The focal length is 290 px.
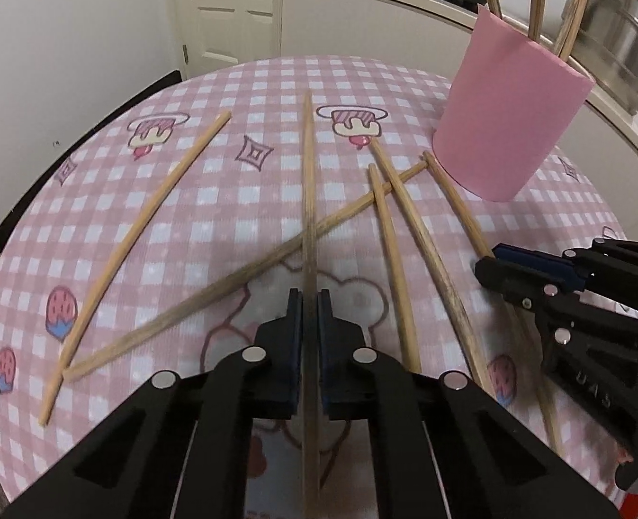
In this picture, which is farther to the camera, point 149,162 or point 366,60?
point 366,60

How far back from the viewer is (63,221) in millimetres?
136

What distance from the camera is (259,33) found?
0.901 metres

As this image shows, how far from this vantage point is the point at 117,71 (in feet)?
3.065

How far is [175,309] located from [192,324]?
0.011 metres

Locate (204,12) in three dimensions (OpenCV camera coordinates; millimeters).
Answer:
(-512, -1084, 883)

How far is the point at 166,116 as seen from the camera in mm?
187

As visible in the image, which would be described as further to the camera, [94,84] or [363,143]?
[94,84]

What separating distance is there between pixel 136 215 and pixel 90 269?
43mm

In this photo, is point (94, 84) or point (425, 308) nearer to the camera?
point (425, 308)

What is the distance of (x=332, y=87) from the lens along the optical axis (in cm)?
21.8

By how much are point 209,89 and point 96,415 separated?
24.8 cm

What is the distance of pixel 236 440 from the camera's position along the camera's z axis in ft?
0.169

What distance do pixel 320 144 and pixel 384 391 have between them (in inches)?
6.23

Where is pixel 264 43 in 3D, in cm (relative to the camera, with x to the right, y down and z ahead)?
(-21.7, -86.2, 93.4)

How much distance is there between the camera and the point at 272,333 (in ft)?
0.310

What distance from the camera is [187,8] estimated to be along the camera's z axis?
0.886 meters
